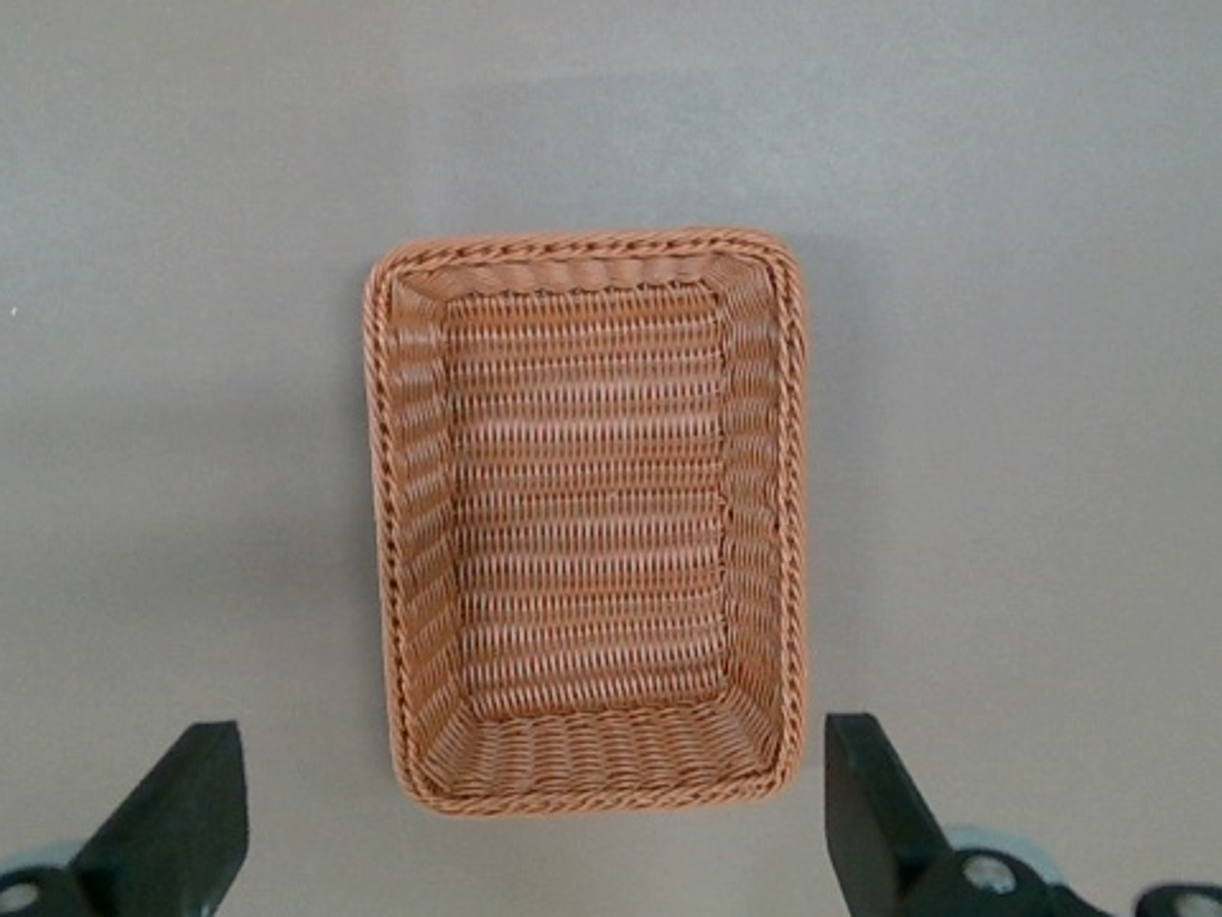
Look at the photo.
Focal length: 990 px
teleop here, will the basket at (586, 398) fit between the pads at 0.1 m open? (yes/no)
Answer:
No
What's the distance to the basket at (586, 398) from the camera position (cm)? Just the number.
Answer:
60.5
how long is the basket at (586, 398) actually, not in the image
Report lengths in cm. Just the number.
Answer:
33.3
